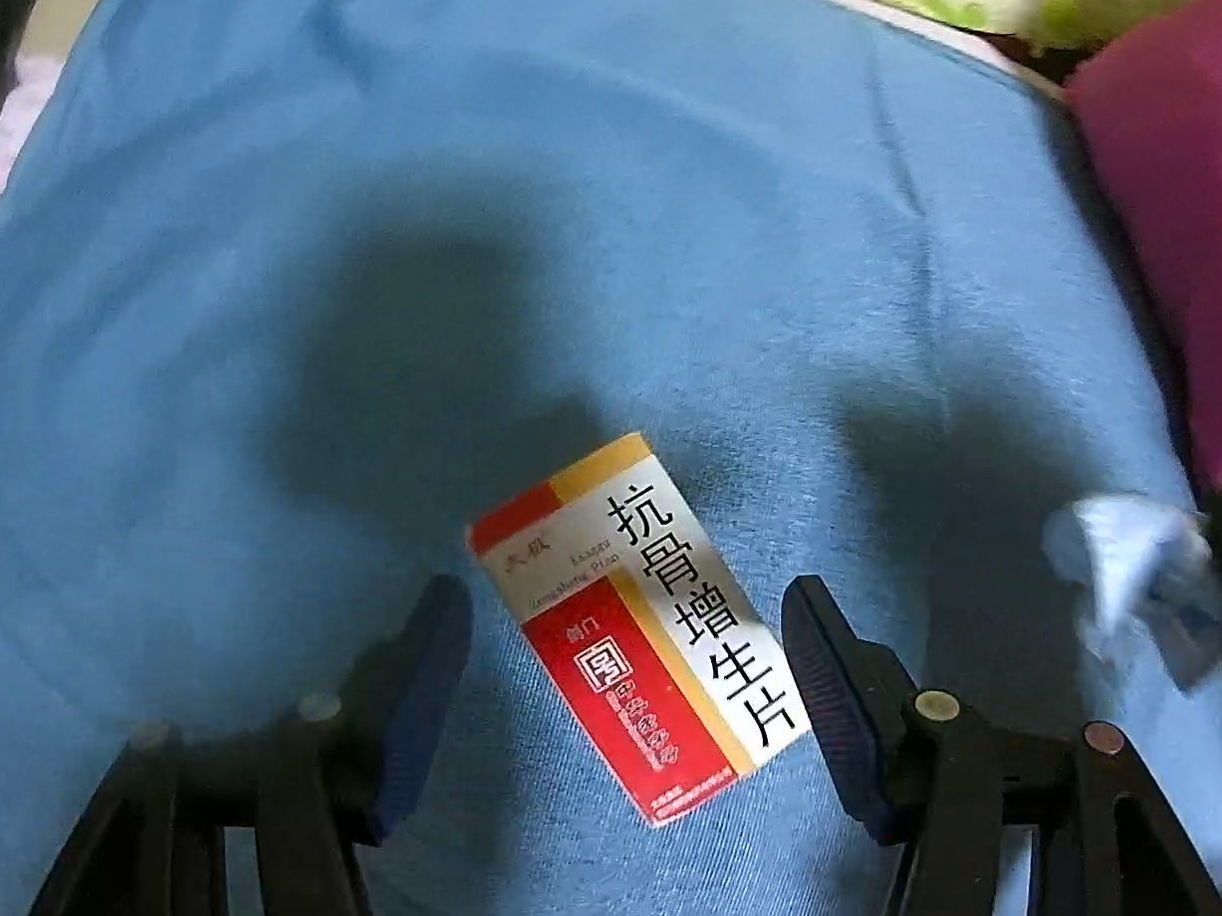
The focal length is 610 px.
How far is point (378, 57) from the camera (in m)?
0.25
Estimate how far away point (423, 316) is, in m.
0.20
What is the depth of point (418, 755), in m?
0.08
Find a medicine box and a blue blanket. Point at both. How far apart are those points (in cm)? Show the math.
Medicine box: pixel (643, 627), depth ≈ 11.6 cm
Blue blanket: pixel (425, 194), depth ≈ 21.9 cm
Difference in the image plane ≈ 15.4 cm
Depth difference = 21.9 − 11.6 = 10.3 cm
Straight-line distance = √(difference in the image plane² + depth difference²) = √(15.4² + 10.3²) = 18.5 cm
